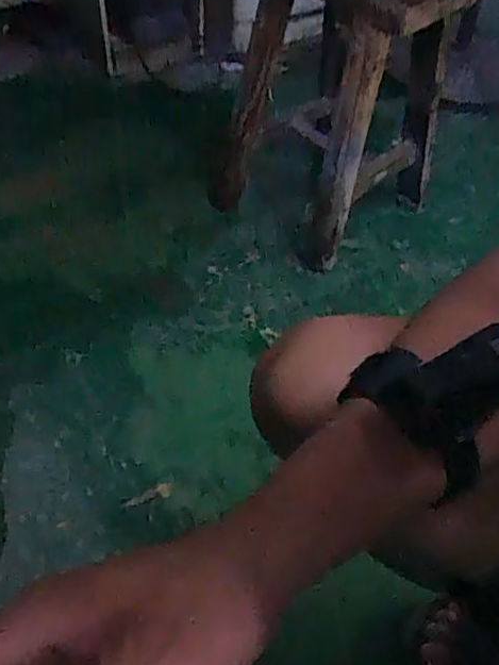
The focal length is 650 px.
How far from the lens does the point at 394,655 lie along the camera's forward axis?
0.663 meters

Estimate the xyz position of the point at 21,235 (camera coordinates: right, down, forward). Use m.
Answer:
(-0.428, -0.183, 1.248)

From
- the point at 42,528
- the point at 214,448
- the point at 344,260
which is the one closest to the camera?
the point at 42,528

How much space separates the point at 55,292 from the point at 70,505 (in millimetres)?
608

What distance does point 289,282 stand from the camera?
1.067 metres

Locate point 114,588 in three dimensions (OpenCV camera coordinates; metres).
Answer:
(-0.046, 0.088, 0.226)

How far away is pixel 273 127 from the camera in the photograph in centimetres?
112.8

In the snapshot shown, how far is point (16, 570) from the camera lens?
2.454ft

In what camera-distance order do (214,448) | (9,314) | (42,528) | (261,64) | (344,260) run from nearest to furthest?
1. (42,528)
2. (214,448)
3. (261,64)
4. (344,260)
5. (9,314)

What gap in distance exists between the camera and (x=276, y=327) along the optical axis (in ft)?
3.387

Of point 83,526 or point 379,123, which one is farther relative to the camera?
point 379,123

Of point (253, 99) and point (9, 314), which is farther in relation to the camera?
point (9, 314)

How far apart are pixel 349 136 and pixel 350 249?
0.223 metres

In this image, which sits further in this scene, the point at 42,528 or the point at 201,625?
the point at 42,528

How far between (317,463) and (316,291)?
80.4 cm

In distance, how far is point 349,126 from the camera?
936 millimetres

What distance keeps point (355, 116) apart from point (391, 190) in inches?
9.21

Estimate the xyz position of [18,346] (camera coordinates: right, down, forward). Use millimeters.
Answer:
(-488, 29, 1402)

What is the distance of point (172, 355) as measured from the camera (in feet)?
3.187

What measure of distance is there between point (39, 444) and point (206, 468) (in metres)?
0.218

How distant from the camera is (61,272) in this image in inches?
47.14

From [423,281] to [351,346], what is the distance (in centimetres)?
77.1

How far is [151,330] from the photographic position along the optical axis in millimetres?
979
